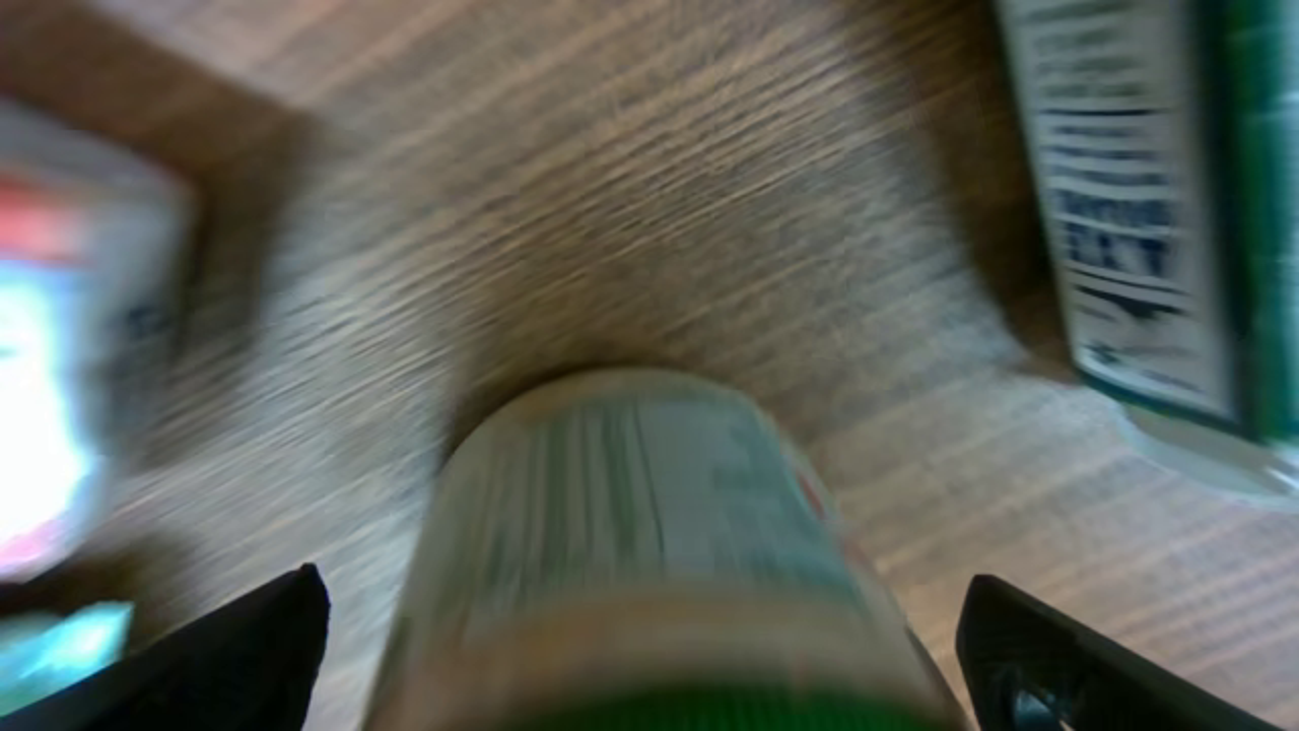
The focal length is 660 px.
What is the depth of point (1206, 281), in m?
0.08
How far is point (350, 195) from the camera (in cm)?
9.1
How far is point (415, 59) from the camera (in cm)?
8.5
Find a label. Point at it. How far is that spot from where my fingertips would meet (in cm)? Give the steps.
Where the fingertips would meet: at (642, 605), depth: about 9.5 cm
Label: at (1103, 53), depth: about 7.4 cm
Ahead = object depth - fingertip depth = 7.4 - 9.5 = -2.1 cm
Right of the fingertips: about 5.2 cm
Down from the fingertips: about -7.0 cm
Total distance = sqrt(ahead^2 + right^2 + down^2) = sqrt((-2.1)^2 + 5.2^2 + (-7.0)^2) = 9.0 cm
